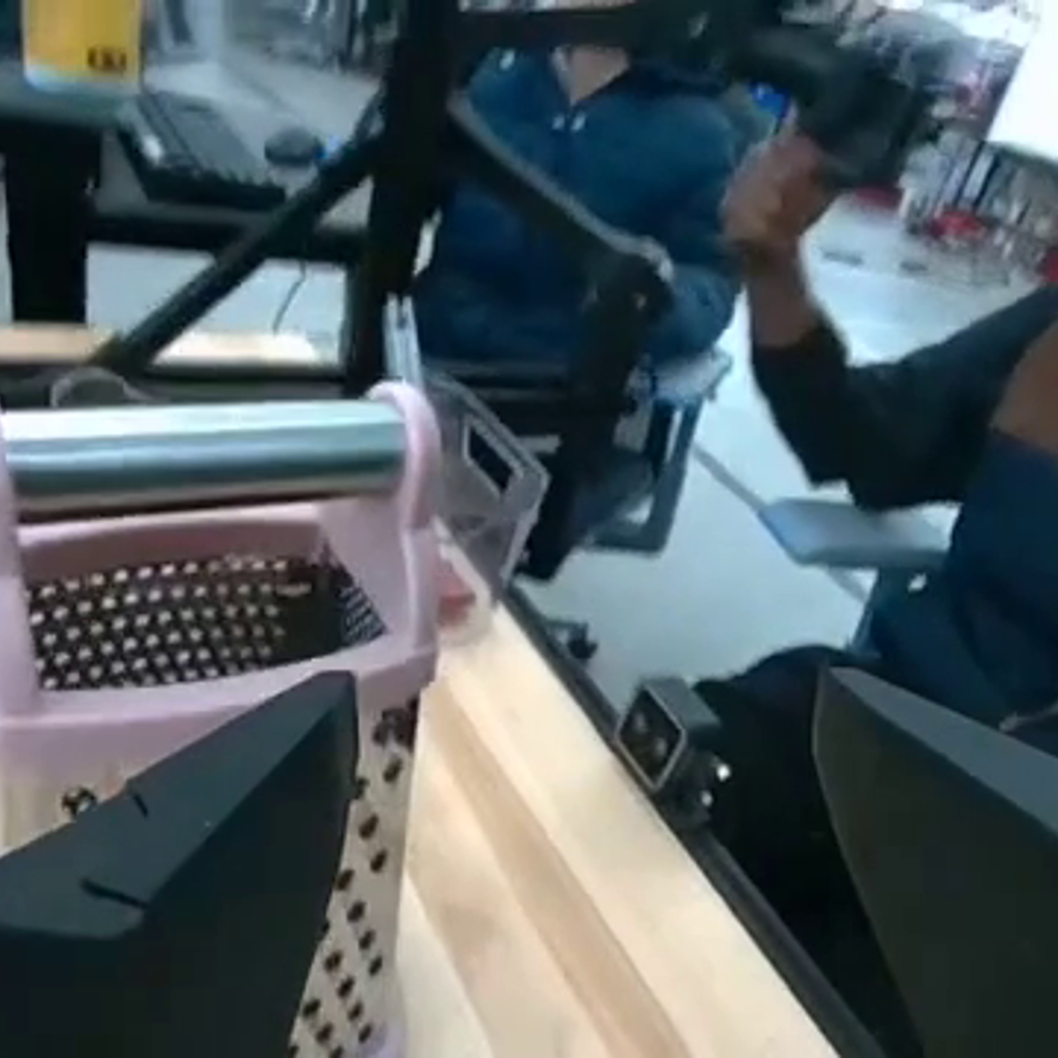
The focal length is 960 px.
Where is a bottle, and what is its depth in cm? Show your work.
Position in the image: (98, 57)
Endpoints: (24, 47), (139, 47)
Size in the image = 139 - 24 = 115 px
Real size ≈ 10.8 cm
Distance from the camera = focal length * real size / size in the image = 960 * 10.8 / 115 = 90.2 cm
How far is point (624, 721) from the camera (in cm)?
52.6
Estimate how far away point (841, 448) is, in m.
0.86
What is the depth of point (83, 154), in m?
0.93
